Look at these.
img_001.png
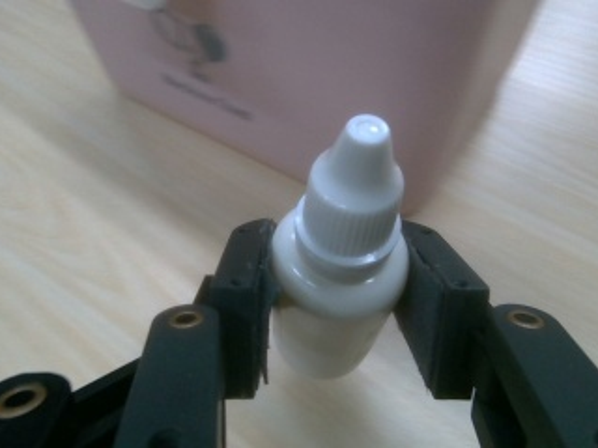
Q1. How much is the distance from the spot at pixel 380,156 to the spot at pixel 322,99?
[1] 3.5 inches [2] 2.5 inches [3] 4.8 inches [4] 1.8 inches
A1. [1] 3.5 inches

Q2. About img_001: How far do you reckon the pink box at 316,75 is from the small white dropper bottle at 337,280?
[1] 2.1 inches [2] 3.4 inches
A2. [2] 3.4 inches

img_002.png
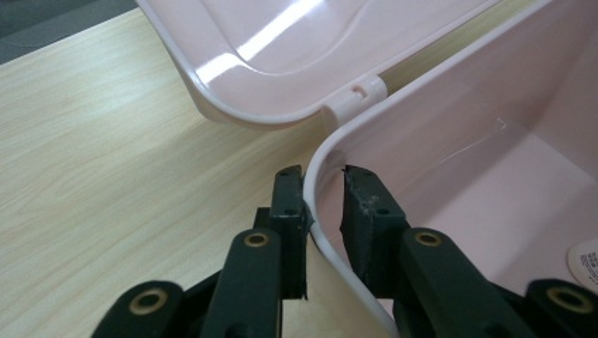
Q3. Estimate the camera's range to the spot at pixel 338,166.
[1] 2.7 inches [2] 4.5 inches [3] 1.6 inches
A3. [2] 4.5 inches

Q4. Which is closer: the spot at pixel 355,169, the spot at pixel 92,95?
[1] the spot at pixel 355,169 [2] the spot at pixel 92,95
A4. [1] the spot at pixel 355,169

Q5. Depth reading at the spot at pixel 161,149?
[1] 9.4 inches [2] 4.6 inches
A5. [1] 9.4 inches

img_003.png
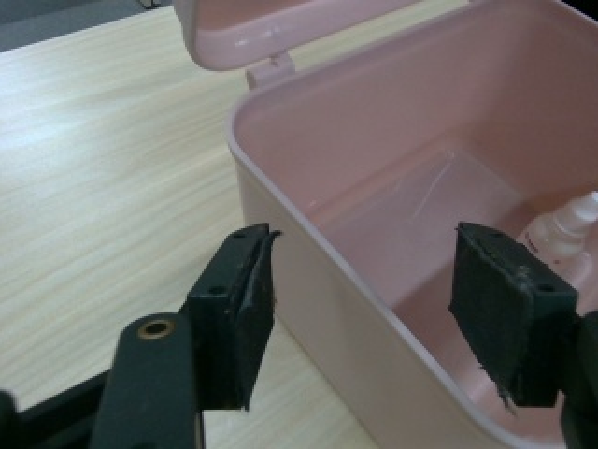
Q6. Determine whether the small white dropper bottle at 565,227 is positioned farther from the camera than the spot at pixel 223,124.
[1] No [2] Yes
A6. [1] No

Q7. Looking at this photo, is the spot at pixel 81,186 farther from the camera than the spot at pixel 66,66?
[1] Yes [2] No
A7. [2] No

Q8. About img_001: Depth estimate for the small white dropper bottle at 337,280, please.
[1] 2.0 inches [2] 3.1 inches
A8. [2] 3.1 inches

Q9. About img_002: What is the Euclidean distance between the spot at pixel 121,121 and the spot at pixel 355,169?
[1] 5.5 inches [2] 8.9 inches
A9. [2] 8.9 inches

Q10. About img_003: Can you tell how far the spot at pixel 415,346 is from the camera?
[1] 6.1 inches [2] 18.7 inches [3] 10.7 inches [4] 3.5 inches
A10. [4] 3.5 inches

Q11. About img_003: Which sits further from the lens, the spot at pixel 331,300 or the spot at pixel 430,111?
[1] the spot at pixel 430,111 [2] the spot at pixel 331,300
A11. [1] the spot at pixel 430,111

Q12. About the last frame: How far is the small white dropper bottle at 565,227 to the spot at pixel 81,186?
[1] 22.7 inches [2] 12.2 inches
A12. [2] 12.2 inches

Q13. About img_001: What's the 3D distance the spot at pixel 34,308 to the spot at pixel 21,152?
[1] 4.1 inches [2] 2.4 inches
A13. [1] 4.1 inches

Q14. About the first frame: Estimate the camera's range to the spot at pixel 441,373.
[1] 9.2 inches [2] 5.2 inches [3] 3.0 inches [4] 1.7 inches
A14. [3] 3.0 inches

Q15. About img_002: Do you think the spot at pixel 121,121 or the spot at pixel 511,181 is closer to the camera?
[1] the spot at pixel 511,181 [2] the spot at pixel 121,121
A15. [1] the spot at pixel 511,181

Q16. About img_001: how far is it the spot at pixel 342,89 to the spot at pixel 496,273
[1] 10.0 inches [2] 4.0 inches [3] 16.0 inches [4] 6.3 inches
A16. [2] 4.0 inches

